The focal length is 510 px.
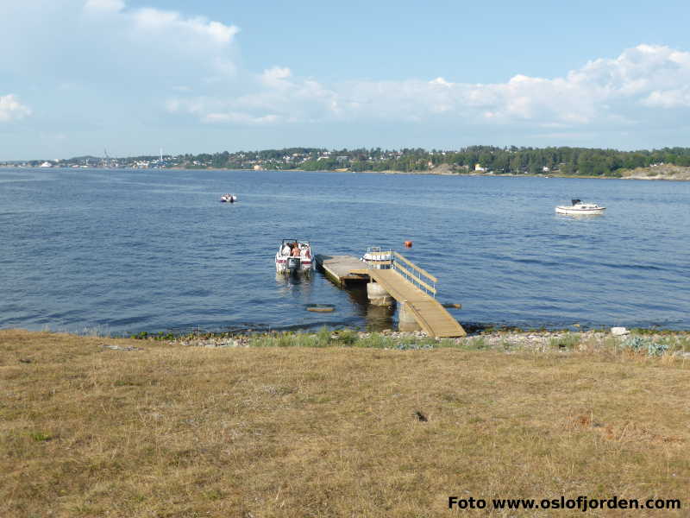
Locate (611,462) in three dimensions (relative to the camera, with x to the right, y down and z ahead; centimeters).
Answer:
(419, 319, 804)

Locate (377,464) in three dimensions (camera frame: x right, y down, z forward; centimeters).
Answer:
(50, 316, 788)

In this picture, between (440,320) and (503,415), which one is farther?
(440,320)

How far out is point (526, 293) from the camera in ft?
107

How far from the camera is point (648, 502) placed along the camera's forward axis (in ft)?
22.6

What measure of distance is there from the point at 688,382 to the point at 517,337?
379 inches

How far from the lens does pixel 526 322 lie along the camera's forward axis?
26031mm

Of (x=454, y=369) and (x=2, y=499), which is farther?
(x=454, y=369)

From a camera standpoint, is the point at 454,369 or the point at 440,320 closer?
the point at 454,369

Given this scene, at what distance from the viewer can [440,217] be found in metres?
78.6

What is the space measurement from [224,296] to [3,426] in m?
21.8

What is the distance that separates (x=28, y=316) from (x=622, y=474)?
26846mm

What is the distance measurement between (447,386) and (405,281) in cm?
1707

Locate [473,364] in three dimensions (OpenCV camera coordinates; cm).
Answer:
(351, 289, 1402)

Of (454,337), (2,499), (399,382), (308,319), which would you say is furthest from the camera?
(308,319)

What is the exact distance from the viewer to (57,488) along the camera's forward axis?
23.1 ft

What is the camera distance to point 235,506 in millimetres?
6715

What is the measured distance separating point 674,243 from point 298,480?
6008 centimetres

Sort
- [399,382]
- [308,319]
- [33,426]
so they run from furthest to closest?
[308,319] → [399,382] → [33,426]

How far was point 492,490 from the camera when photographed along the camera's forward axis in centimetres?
718

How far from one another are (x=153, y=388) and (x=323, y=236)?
1836 inches

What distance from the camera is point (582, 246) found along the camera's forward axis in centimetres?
5259

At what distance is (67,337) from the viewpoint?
53.4 ft
